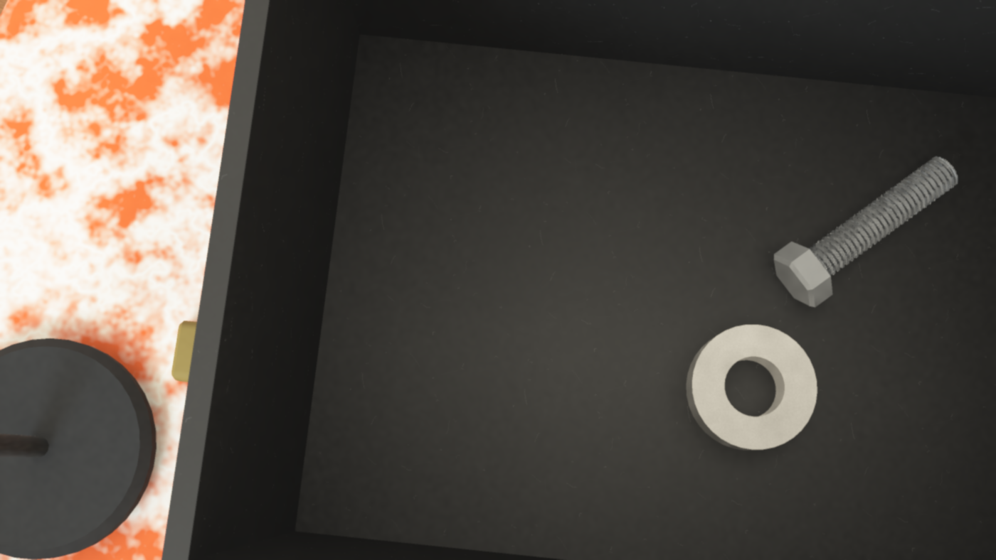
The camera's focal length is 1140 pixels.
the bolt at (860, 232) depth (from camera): 61.4 cm
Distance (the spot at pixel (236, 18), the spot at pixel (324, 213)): 14.6 cm
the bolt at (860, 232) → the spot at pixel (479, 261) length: 20.7 cm
